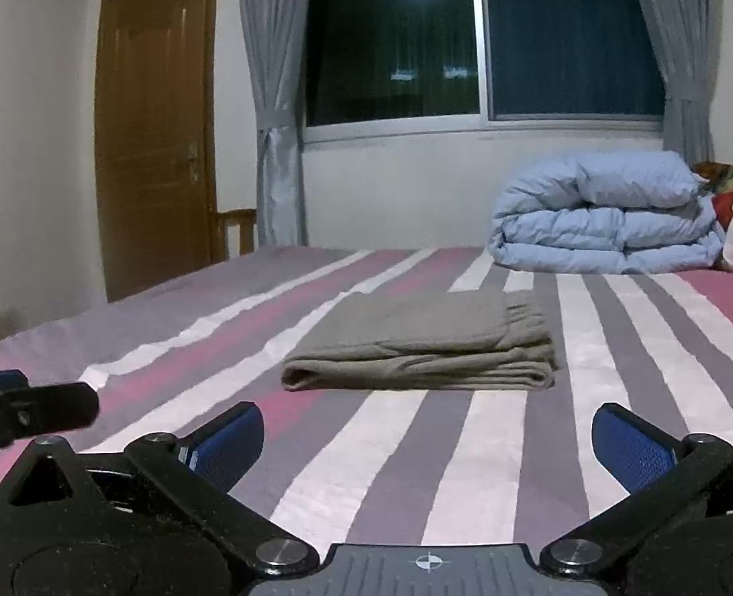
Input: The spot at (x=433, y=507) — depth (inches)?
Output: 12.0
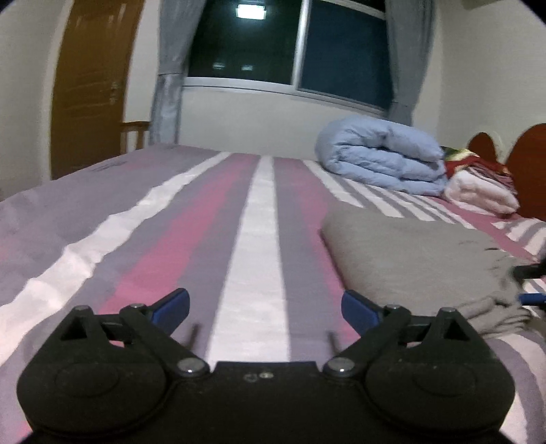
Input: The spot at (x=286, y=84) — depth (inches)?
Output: 62.9
